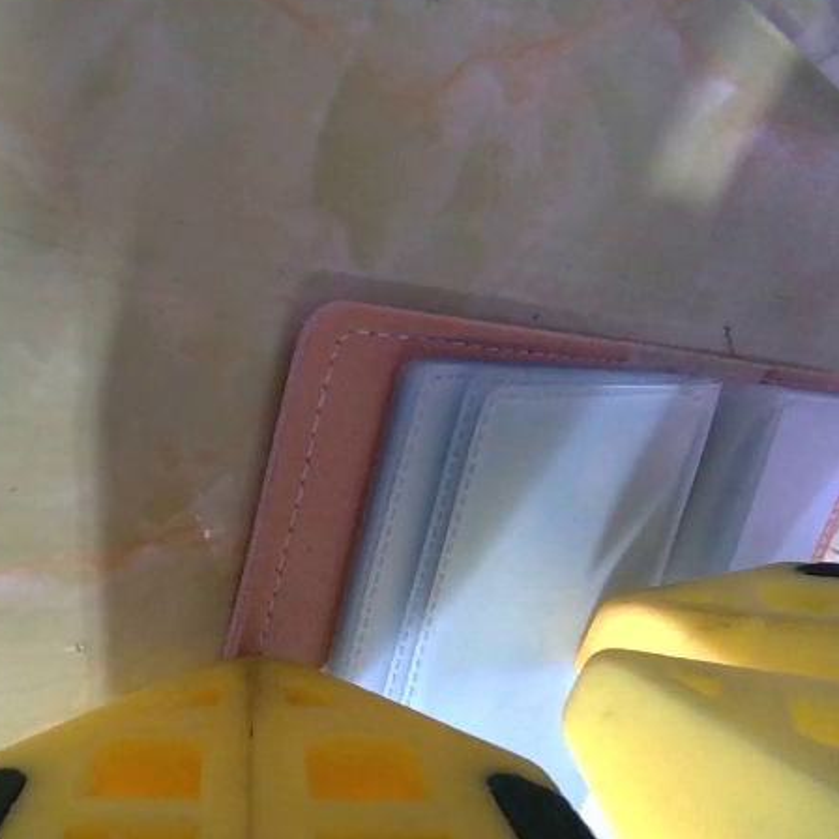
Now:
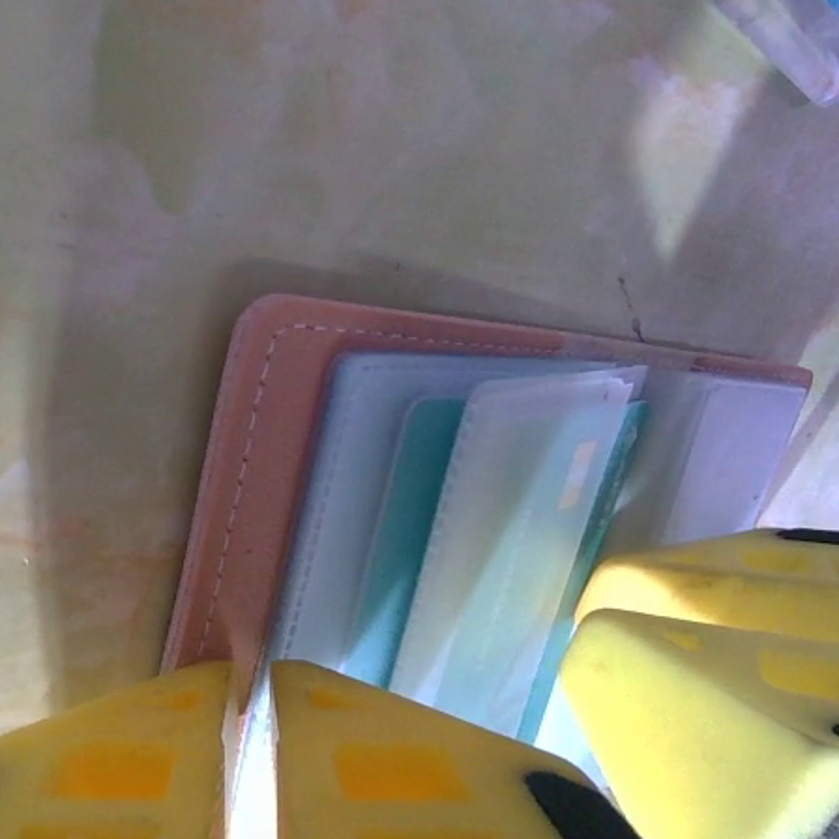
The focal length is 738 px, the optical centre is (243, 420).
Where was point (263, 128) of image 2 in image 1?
[440, 197]
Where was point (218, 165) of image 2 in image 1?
[402, 229]
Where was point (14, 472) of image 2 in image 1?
[220, 486]
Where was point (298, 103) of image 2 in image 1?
[469, 176]
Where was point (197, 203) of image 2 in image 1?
[383, 260]
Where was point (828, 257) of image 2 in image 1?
out of view
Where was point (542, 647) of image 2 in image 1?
hidden
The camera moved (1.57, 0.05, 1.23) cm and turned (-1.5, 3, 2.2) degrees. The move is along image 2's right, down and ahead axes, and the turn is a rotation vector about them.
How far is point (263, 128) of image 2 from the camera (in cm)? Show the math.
Match in image 1: (440, 197)
Lens distortion: small
Corrected for the turn = (440, 197) rotated by (1.5, -3, -2.2) degrees = (392, 172)
Disparity in x = 392 - 263 = 129 px
Pixels from centre = 392 - 243 = 149 px
Depth = (focal length * move right - pixels from centre * move ahead) / disparity = (738 * 1.57 - 149 * 1.23) / 129 = (1158.66 - 183.27) / 129 = 975.39 / 129 = 7.6 cm
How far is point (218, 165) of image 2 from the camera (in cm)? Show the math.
Match in image 1: (402, 229)
Lens distortion: small
Corrected for the turn = (402, 229) rotated by (1.5, -3, -2.2) degrees = (355, 205)
Disparity in x = 355 - 218 = 137 px
Pixels from centre = 355 - 243 = 112 px
Depth = (focal length * move right - pixels from centre * move ahead) / disparity = (738 * 1.57 - 112 * 1.23) / 137 = (1158.66 - 137.76) / 137 = 1020.9 / 137 = 7.5 cm
